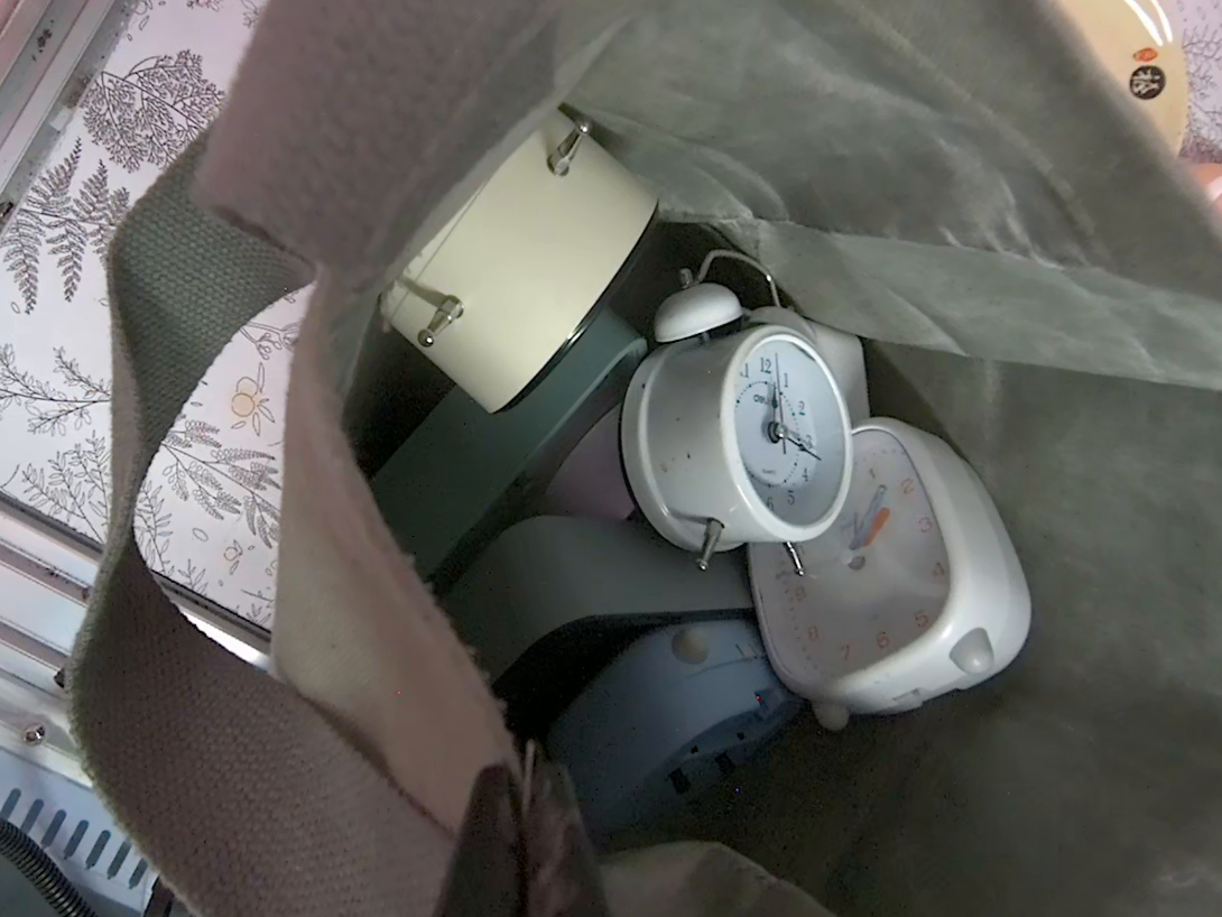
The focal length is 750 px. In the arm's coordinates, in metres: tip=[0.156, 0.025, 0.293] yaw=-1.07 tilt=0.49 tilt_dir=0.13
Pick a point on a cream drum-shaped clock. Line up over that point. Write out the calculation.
Cream drum-shaped clock: pixel (527, 275)
Where the gripper would land: (422, 465)
Error right in the picture ≈ 0.021 m
Error up in the picture ≈ 0.073 m
Picture right, in the arm's axes = (cos(yaw), sin(yaw)) = (cos(-1.07), sin(-1.07)) = (0.480, -0.877)
Picture up, in the arm's axes = (-sin(yaw), cos(yaw)) = (0.877, 0.480)
Move = error right × picture right + error up × picture up = 0.021 × (0.480, -0.877) + 0.073 × (0.877, 0.480) = (0.074, 0.017) m
Goal = tip + move = (0.156, 0.025) + (0.074, 0.017) = (0.230, 0.042) m
Distance to move = √(0.074² + 0.017²) = 0.076 m
Lined up before the move (within 0.02 m)? 0.076 ≥ 0.02, so no
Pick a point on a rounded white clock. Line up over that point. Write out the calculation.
Rounded white clock: pixel (887, 587)
Where the gripper would land: (422, 465)
Error right in the picture ≈ 0.147 m
Error up in the picture ≈ -0.022 m
Picture right, in the arm's axes = (cos(yaw), sin(yaw)) = (cos(-1.07), sin(-1.07)) = (0.480, -0.877)
Picture up, in the arm's axes = (-sin(yaw), cos(yaw)) = (0.877, 0.480)
Move = error right × picture right + error up × picture up = 0.147 × (0.480, -0.877) + (-0.022) × (0.877, 0.480) = (0.051, -0.139) m
Goal = tip + move = (0.156, 0.025) + (0.051, -0.139) = (0.207, -0.114) m
Distance to move = √(0.051² + (-0.139)²) = 0.148 m
Lined up before the move (within 0.02 m)? 0.148 ≥ 0.02, so no
